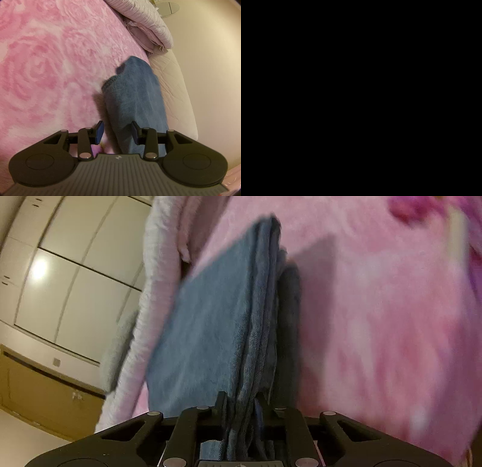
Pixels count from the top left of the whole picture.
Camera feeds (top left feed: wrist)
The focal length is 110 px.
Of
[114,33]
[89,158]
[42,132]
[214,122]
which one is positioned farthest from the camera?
[214,122]

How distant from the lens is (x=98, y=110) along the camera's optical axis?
0.19 metres

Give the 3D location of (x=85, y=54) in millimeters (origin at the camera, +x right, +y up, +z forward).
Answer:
(-64, 85, 198)

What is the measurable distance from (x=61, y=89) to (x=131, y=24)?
0.68 meters

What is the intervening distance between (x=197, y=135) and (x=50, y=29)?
1076 millimetres

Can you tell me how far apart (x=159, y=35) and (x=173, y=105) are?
0.54 metres

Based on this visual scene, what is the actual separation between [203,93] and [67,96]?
1059 mm

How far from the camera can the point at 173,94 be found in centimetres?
81.8

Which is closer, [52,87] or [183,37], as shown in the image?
[52,87]

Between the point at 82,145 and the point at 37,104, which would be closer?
the point at 82,145

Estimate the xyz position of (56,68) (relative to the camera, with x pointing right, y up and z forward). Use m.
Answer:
(-0.085, 0.042, 0.133)

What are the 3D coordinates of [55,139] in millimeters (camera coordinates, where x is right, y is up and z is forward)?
(-53, -34, 79)

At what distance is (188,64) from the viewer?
34.38 inches

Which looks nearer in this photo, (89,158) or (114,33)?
(89,158)

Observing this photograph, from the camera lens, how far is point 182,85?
32.52 inches

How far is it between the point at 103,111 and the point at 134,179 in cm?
16.4

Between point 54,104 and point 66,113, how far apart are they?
21 mm

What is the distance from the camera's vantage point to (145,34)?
2.363ft

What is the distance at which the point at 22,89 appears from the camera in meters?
0.09

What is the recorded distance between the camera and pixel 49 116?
0.362 feet

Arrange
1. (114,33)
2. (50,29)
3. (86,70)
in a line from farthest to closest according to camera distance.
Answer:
(114,33)
(86,70)
(50,29)

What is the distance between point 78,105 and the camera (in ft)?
0.51

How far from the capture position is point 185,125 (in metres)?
0.75
